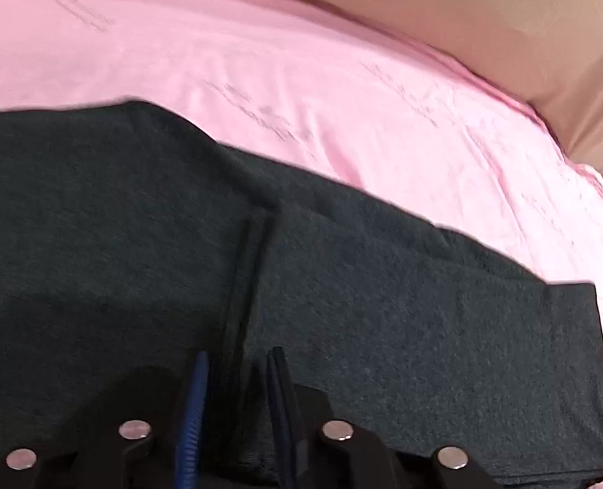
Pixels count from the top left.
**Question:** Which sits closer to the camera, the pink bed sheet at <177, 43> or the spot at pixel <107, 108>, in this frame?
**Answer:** the spot at pixel <107, 108>

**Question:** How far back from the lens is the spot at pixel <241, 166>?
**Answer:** approximately 7.3 inches

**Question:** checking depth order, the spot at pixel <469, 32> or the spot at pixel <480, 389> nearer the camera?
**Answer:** the spot at pixel <480, 389>

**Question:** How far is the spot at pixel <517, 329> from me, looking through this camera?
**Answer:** approximately 7.9 inches

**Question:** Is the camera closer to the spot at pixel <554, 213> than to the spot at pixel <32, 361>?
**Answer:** no

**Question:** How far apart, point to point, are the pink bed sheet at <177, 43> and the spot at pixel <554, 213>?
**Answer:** approximately 17.3 inches

